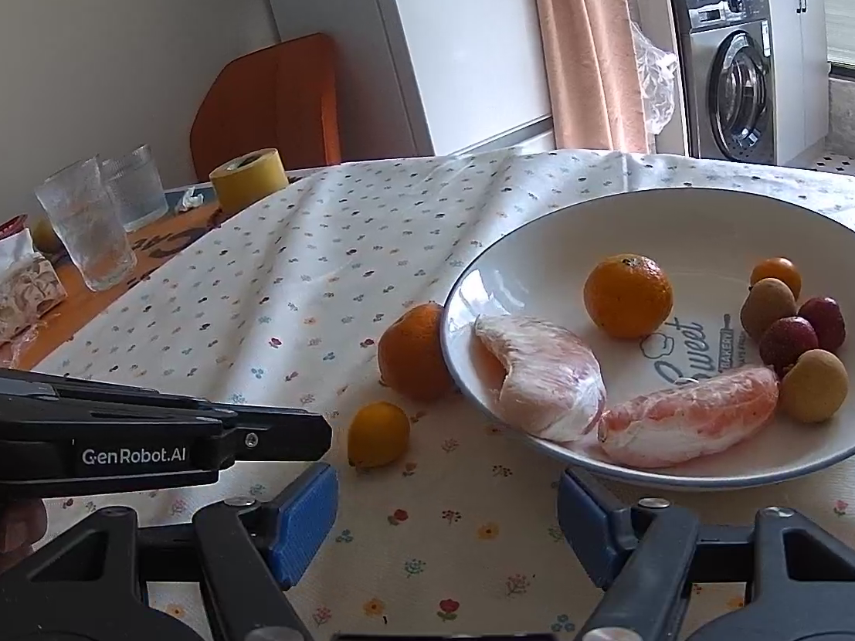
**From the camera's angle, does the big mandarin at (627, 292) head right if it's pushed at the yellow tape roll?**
No.

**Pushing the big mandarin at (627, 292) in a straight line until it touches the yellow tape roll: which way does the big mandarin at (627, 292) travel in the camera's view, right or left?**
Left.

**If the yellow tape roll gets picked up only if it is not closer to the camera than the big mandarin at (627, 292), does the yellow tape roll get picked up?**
Yes.

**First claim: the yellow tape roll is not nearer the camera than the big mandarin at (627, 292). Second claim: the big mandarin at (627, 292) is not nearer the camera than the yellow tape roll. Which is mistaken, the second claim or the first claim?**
The second claim.

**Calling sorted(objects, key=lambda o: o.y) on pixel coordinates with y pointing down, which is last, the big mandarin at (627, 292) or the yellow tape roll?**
The big mandarin.

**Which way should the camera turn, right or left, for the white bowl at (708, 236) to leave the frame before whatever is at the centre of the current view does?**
Left.

